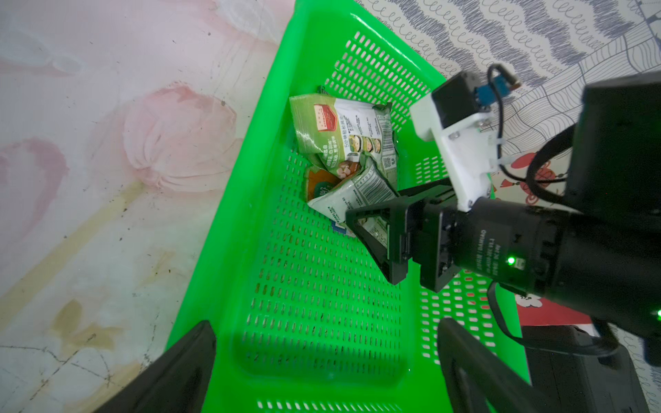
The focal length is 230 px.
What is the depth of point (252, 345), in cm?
18.6
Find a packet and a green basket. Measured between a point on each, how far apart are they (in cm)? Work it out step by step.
Packet: at (343, 129), depth ≈ 22.8 cm
Green basket: at (327, 343), depth ≈ 21.4 cm
Offset in the image plane ≈ 18.9 cm
Depth offset = 22.8 − 21.4 = 1.4 cm
Distance = √(offset in the image plane² + depth offset²) = √(18.9² + 1.4²) = 19.0 cm
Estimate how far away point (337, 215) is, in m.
0.25
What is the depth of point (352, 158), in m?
0.23
